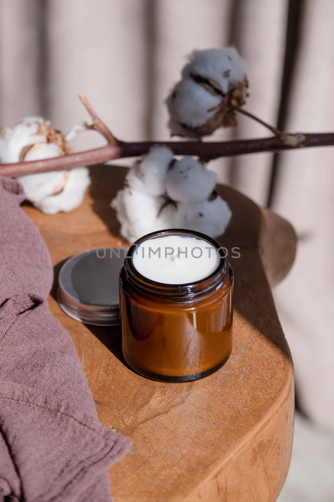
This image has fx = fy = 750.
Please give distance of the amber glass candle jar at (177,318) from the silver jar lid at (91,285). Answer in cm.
approx. 10.7 centimeters
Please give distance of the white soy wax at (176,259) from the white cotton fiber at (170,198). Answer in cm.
approx. 12.5 centimeters
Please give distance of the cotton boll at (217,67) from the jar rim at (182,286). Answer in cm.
approx. 21.0 centimeters
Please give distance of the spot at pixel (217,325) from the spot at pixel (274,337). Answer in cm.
approx. 6.0 centimeters
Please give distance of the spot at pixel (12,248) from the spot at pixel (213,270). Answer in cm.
approx. 13.8 centimeters
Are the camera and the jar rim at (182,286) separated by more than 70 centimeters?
no
